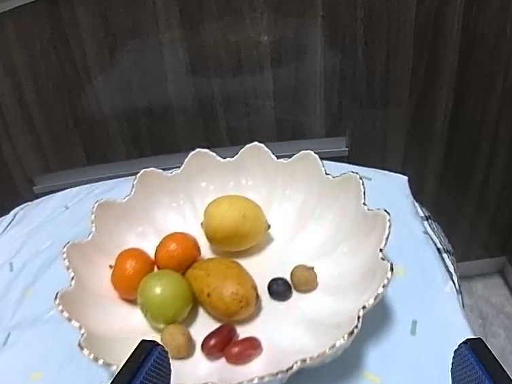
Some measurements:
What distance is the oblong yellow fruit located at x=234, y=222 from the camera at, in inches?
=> Roughly 14.9 inches from the viewpoint.
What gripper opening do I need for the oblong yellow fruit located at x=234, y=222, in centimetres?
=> I'd say 5.8 centimetres.
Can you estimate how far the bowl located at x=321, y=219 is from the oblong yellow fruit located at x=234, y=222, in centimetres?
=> Just about 8.8 centimetres.
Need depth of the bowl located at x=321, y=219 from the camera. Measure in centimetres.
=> Roughly 41.5 centimetres from the viewpoint.
